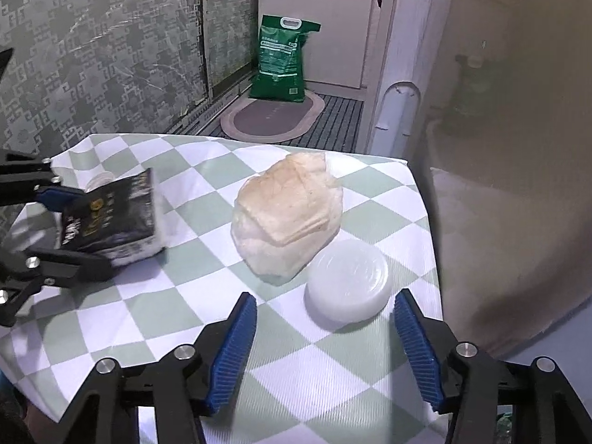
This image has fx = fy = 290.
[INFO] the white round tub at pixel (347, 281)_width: 4 cm.
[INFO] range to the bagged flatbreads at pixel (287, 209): 15 cm.
